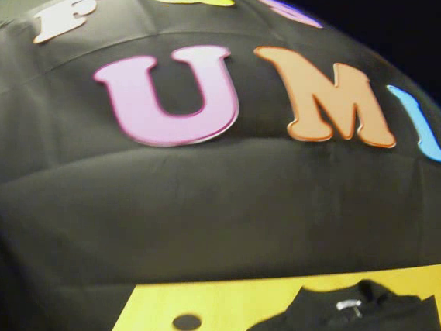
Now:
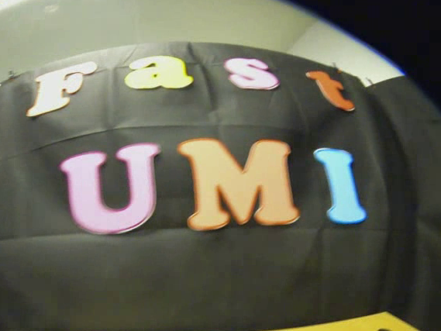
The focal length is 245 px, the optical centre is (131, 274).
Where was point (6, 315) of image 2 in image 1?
[48, 269]
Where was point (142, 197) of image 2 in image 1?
[220, 99]
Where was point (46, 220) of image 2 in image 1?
[85, 141]
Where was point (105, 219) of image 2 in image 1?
[171, 127]
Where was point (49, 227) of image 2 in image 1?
[90, 148]
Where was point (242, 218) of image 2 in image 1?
[346, 133]
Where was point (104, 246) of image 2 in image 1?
[172, 162]
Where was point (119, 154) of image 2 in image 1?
[175, 56]
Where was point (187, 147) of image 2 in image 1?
[265, 52]
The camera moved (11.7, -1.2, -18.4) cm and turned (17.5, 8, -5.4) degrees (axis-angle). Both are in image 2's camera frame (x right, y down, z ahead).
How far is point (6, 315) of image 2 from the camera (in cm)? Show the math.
Same point in image 1: (48, 269)
Lens distortion: too large to triangulate
Depth ≈ 76.9 cm
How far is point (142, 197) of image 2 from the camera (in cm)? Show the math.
Same point in image 1: (220, 99)
Lens distortion: too large to triangulate
Depth ≈ 64.8 cm
